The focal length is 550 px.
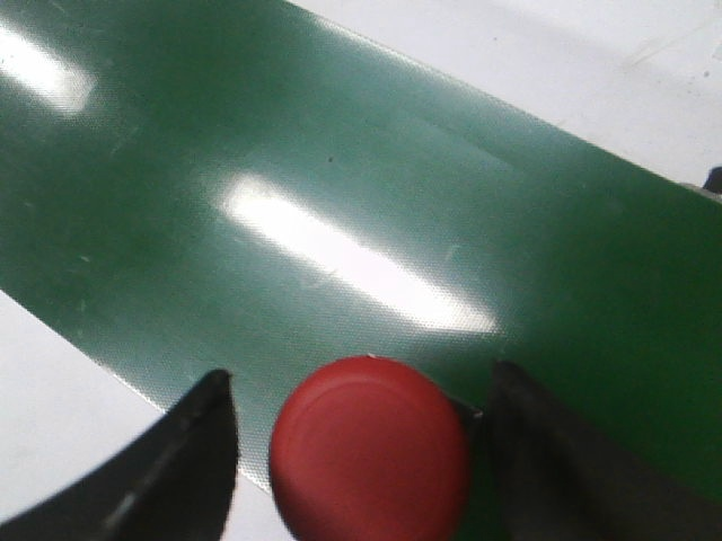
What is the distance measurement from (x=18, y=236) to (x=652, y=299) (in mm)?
223

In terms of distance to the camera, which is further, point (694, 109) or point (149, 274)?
point (694, 109)

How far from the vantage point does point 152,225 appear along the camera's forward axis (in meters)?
0.203

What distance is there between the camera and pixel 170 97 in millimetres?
212

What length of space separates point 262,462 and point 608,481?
0.430ft

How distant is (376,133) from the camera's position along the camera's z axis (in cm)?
19.2

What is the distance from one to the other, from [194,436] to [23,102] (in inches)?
7.77

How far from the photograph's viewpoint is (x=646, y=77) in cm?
24.9

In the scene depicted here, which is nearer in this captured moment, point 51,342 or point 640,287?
point 640,287

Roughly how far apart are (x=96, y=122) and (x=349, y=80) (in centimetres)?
10.1

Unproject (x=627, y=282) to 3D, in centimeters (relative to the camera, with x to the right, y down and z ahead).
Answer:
(8.1, 0.7, 16.8)

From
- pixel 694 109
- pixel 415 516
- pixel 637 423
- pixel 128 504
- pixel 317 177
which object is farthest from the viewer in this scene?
pixel 694 109

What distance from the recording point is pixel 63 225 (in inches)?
8.31

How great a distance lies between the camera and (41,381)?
282 millimetres

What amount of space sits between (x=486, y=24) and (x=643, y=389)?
18.4 centimetres

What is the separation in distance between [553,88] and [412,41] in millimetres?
71

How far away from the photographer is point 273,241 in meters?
0.192

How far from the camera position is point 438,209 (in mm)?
183

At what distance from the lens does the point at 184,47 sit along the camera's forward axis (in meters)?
0.216

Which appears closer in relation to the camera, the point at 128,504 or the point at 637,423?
the point at 128,504

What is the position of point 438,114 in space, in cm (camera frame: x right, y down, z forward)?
(2.7, -4.8, 18.8)

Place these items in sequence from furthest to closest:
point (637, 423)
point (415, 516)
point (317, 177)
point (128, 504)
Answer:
point (317, 177)
point (637, 423)
point (415, 516)
point (128, 504)

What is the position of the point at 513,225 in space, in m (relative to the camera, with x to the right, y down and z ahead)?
(0.050, -0.010, 0.177)
